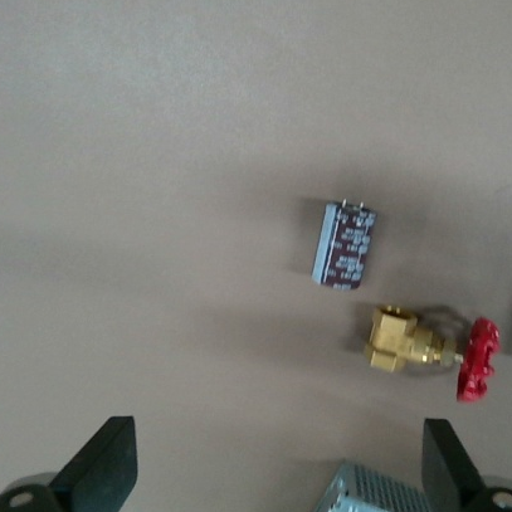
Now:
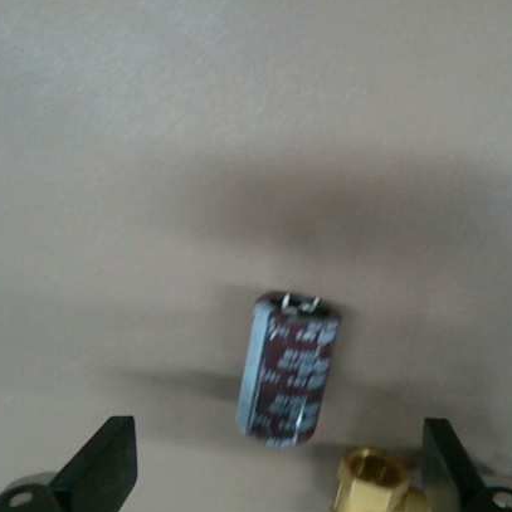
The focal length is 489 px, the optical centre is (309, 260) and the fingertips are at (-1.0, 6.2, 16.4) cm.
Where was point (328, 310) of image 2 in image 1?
[369, 209]
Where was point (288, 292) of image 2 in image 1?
[345, 199]
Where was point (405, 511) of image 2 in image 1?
[414, 335]
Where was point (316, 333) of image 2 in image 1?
[363, 220]
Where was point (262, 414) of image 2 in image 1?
[331, 268]
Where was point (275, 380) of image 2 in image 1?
[339, 247]
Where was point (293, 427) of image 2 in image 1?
[349, 277]
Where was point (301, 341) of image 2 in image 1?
[355, 223]
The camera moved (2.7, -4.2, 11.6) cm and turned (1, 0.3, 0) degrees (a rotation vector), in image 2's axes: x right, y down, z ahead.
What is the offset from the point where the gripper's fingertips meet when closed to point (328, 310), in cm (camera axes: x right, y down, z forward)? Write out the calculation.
In image 1: (369, 209)
Lens distortion: small
With the camera's turn undone = (369, 209) rotated by (-1, -0.3, 0) degrees = (366, 218)
Shift in y = 218 - 310 = -92 px
Pixels from centre = 218 - 260 = -42 px
Depth = (focal length * move down - pixels from centre * move ahead) / shift = (489 * (-4.2) - (-42) * 11.6) / (-92) = (-2053.8 - (-487.2)) / (-92) = -1566.6 / (-92) = 17.0 cm
Right of the camera = (x - centre x) * depth / focal length = (328 - 309) * 17.0 / 489 = 0.7 cm
Down from the camera = (y - centre y) * depth / focal length = (310 - 260) * 17.0 / 489 = 1.7 cm
Offset = (right, down, depth) - fingertips = (0.7, 1.7, 17.0) - (-1.0, 6.2, 16.4) = (1.7, -4.5, 0.6) cm
Is that point where the fingertips would close? no
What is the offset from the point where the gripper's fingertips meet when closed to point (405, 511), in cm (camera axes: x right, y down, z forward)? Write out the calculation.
In image 1: (414, 335)
Lens distortion: small
With the camera's turn undone = (414, 335) rotated by (-1, -0.3, 0) degrees = (412, 344)
Shift in y = 344 - 511 = -167 px
Pixels from centre = 344 - 260 = 84 px
Depth = (focal length * move down - pixels from centre * move ahead) / shift = (489 * (-4.2) - 84 * 11.6) / (-167) = (-2053.8 - 974.4) / (-167) = -3028.2 / (-167) = 18.1 cm
Right of the camera = (x - centre x) * depth / focal length = (405 - 309) * 18.1 / 489 = 3.6 cm
Down from the camera = (y - centre y) * depth / focal length = (511 - 260) * 18.1 / 489 = 9.3 cm
Offset = (right, down, depth) - fingertips = (3.6, 9.3, 18.1) - (-1.0, 6.2, 16.4) = (4.6, 3.1, 1.7) cm
Is that point where the fingertips would close? no
